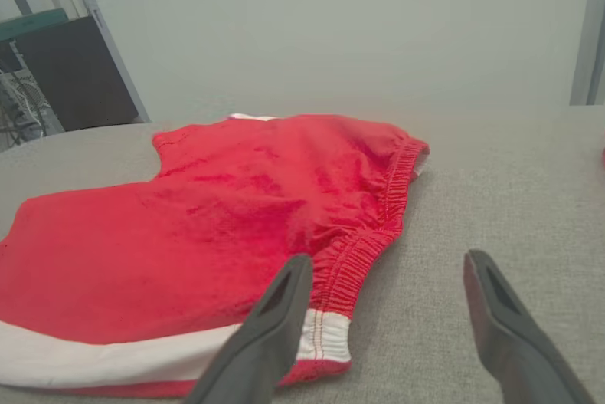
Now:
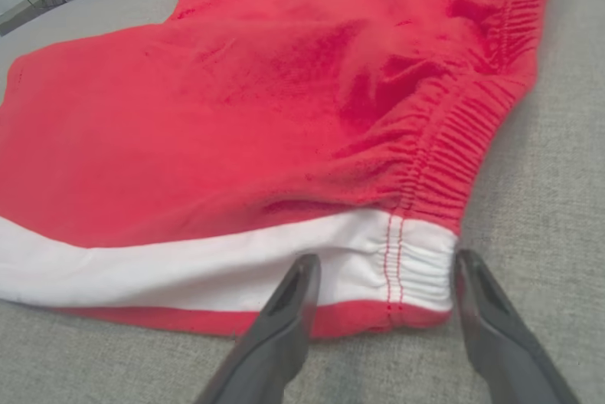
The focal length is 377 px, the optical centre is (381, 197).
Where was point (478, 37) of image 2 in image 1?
[372, 203]
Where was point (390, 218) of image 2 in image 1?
[315, 312]
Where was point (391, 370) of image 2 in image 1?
out of view
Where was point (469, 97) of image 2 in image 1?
[358, 247]
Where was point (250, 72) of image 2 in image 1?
[227, 221]
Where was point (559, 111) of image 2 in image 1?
[419, 247]
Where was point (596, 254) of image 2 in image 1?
[432, 328]
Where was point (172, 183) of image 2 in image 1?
[170, 297]
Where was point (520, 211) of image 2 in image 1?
[394, 307]
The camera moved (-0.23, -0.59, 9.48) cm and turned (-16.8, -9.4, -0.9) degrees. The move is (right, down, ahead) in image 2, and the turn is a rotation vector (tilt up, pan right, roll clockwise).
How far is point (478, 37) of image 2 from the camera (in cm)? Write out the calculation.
Match in image 1: (372, 203)
Lens distortion: small
Corrected for the turn = (372, 203) rotated by (16.8, 9.4, 0.9) degrees = (436, 89)
Disparity in y = 89 - 37 = 52 px
Pixels from centre = 89 - 197 = -108 px
Depth = (focal length * move down - pixels from centre * move ahead) / disparity = (377 * (-0.59) - (-108) * 9.48) / 52 = (-222.43 - (-1023.84)) / 52 = 801.41 / 52 = 15.4 cm
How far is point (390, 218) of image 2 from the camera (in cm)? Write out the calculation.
Match in image 1: (315, 312)
Lens distortion: small
Corrected for the turn = (315, 312) rotated by (16.8, 9.4, 0.9) degrees = (379, 197)
Disparity in y = 197 - 218 = -21 px
Pixels from centre = 197 - 197 = 0 px
Depth = (focal length * move down - pixels from centre * move ahead) / disparity = (377 * (-0.59) - 0 * 9.48) / (-21) = (-222.43 - 0) / (-21) = -222.43 / (-21) = 10.6 cm
